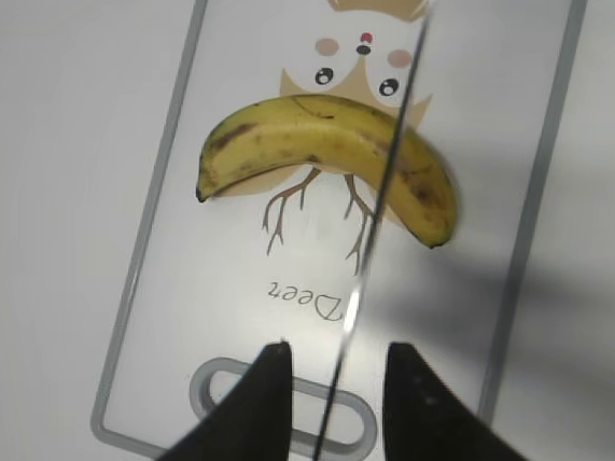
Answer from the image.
For a straight-on approach to the banana at pixel (330, 131), what lateral and vertical repositioning does the gripper need first?
Approximately 0.1 cm left and 3.2 cm up.
remaining fingertip advance to the banana at pixel (330, 131)?
16.6 cm ahead.
